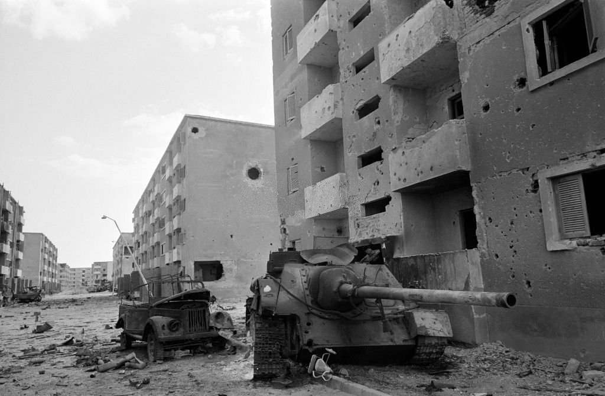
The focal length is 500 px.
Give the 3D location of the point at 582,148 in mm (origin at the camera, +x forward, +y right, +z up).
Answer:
(8945, 4994, 879)

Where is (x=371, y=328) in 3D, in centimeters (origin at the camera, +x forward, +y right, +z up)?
(864, 119, -225)

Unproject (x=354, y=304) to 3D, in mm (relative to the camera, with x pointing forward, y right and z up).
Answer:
(8469, 872, -1789)

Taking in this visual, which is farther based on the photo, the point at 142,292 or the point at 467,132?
the point at 142,292

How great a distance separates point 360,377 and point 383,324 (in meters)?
1.13

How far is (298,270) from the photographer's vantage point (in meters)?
9.31

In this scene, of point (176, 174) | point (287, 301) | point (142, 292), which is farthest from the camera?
point (176, 174)

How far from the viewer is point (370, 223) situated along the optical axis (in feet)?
52.5

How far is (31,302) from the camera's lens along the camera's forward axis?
50219 mm

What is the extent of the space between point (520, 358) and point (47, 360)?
33.6 feet

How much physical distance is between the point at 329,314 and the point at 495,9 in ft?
25.0

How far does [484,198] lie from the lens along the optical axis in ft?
36.6

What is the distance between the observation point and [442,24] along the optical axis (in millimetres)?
12664

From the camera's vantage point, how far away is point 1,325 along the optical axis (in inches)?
918

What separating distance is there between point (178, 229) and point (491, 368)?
35126 millimetres

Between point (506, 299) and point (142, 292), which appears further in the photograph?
point (142, 292)

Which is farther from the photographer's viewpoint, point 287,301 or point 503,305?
point 287,301

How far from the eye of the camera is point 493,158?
36.0ft

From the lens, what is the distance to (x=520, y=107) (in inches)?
405

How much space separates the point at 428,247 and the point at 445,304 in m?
2.57

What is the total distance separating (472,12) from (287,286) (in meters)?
7.87

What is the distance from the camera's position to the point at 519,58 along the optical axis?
33.9ft

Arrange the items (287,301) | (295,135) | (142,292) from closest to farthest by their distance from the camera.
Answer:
(287,301), (142,292), (295,135)
